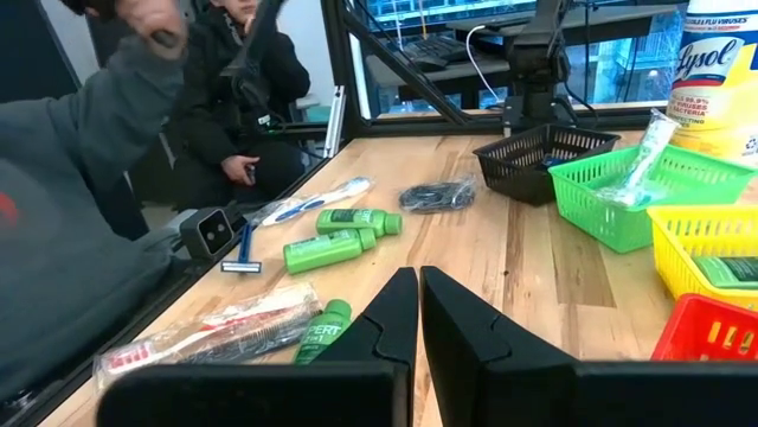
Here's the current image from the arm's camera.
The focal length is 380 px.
Carrying the green bottle at (327, 249) to the green basket at (680, 165) means a horizontal move to the right in the frame.
In this shot, the vertical image direction of the green bottle at (327, 249) with respect to the black slatted basket at (551, 138) is down.
With respect to the green basket at (680, 165), the black slatted basket at (551, 138) is positioned to the left in the frame.
